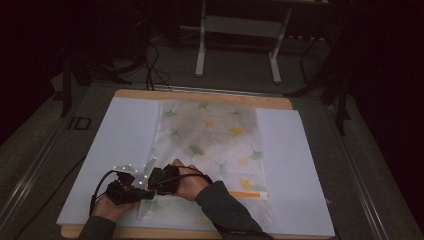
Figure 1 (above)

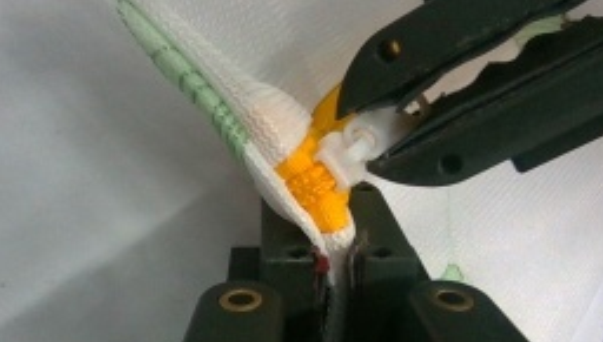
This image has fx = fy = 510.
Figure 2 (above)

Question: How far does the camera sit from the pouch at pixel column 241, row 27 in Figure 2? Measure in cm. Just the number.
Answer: 15.2

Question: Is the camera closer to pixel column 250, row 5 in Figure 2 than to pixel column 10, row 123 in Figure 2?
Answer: No

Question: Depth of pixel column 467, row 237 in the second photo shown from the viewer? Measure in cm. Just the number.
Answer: 18.1

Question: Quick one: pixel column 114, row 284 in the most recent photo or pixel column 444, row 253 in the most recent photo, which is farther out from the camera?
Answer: pixel column 444, row 253 in the most recent photo

